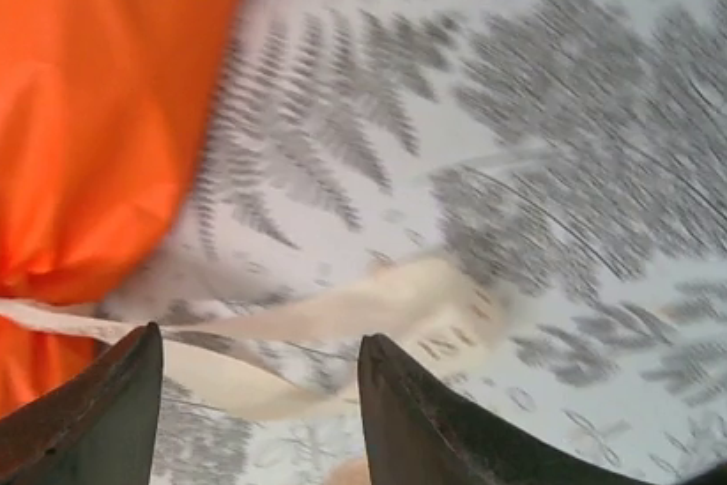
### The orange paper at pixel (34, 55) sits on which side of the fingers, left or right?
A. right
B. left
B

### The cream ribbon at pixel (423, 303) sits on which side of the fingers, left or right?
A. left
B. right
B

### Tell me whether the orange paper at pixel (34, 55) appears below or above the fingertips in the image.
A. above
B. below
A

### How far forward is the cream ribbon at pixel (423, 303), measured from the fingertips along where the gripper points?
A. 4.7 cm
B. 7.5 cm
B

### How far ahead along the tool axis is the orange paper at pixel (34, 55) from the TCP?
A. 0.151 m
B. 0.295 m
A

